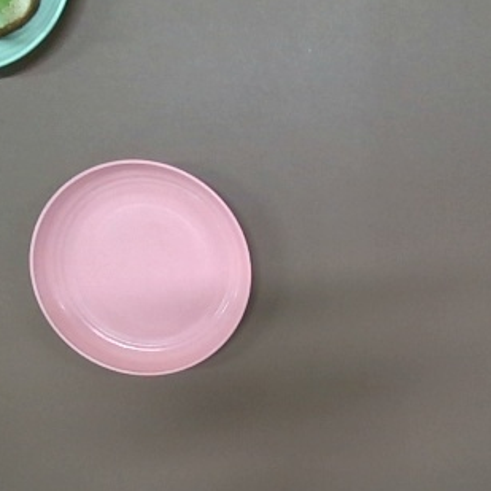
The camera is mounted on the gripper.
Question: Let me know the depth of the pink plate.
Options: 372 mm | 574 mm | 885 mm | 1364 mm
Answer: 574 mm

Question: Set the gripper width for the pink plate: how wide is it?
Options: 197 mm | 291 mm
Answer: 197 mm

